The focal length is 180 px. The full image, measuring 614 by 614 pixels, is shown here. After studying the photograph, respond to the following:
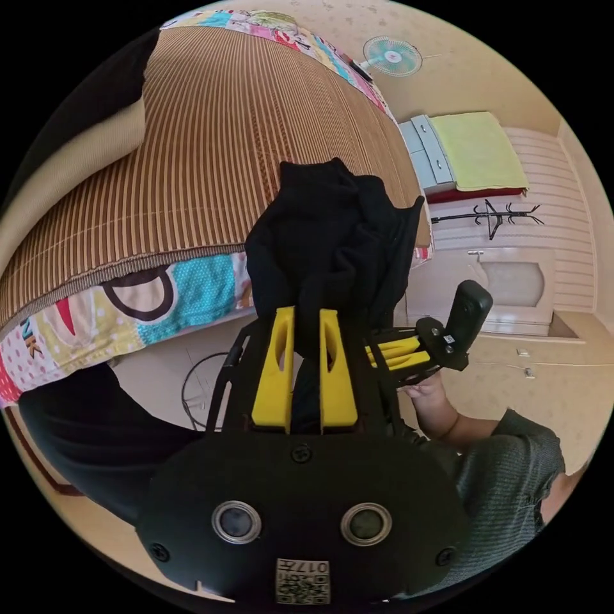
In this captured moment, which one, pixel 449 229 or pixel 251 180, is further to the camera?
pixel 449 229

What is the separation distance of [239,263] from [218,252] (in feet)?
0.100

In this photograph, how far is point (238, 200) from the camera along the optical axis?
0.199m

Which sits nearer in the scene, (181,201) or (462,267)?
(181,201)

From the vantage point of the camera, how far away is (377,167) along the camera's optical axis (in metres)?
0.473

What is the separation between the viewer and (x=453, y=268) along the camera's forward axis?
1.876 metres

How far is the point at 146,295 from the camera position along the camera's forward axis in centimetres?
14.0

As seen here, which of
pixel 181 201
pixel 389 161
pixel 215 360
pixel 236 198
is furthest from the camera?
pixel 215 360

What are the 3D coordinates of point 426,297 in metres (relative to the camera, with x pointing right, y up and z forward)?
(1.701, 0.230, 2.275)

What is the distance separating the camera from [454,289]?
1939 millimetres

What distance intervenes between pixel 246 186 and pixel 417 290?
2721mm

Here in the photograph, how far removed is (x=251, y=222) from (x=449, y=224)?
2.597 metres

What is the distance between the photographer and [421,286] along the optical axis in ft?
7.488

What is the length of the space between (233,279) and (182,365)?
74.5cm

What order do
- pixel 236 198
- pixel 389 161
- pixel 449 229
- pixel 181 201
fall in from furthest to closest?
pixel 449 229 > pixel 389 161 > pixel 236 198 > pixel 181 201

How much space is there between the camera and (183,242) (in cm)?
15.6

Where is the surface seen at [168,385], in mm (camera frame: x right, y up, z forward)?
(-645, -335, 643)

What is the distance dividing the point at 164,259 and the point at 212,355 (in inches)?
30.14

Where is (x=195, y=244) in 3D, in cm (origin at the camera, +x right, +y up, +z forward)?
(-12.3, 7.4, 16.5)

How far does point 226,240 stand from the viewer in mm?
190

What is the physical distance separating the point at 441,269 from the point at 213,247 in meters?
2.664

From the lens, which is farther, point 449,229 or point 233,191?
point 449,229

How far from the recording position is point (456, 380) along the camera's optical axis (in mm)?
834
